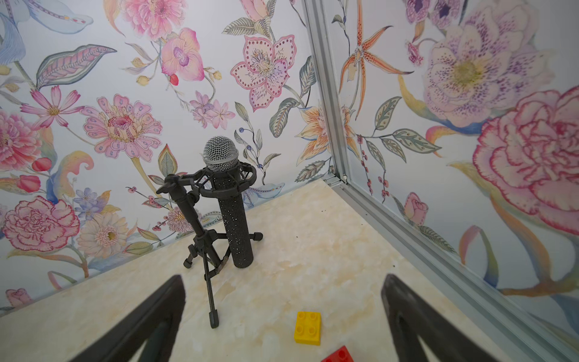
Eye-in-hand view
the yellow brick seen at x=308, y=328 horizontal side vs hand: Right.
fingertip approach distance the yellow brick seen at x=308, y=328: 8.7 centimeters.
